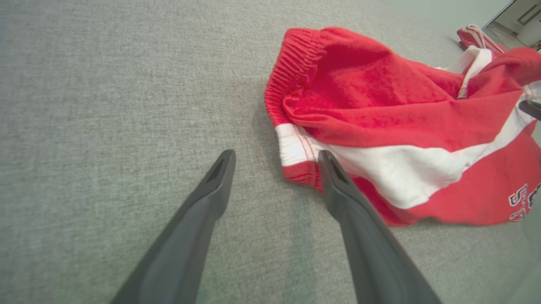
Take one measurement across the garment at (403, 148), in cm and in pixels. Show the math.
True size ≈ 10.0 cm
Opposite edges: (402, 58), (404, 226)
Size in the image = √((404 - 402)² + (226 - 58)²) = 168 px
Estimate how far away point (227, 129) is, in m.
0.12
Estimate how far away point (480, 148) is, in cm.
13.0
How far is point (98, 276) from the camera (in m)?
0.07
